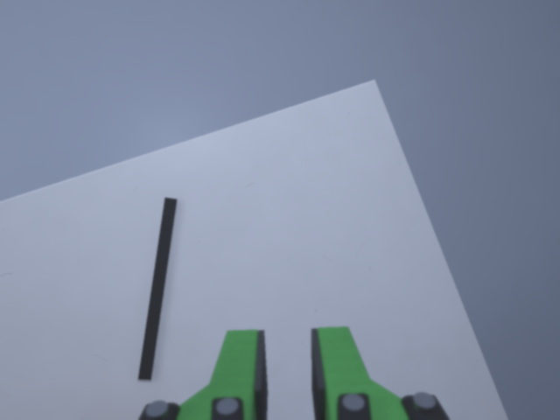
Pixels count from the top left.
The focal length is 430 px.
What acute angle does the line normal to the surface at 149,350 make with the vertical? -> 0°.
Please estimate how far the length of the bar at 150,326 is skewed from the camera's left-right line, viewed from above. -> 83°.
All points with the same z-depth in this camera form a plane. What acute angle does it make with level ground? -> 15°.
